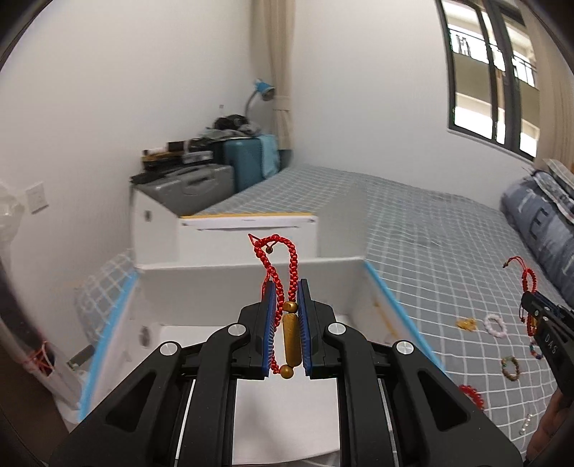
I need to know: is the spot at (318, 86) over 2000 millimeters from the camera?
no
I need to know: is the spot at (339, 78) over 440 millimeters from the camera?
yes
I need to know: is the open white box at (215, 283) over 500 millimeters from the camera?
no
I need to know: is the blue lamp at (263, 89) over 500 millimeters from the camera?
yes
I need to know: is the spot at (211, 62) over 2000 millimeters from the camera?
no
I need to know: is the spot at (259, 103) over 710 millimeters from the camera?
yes
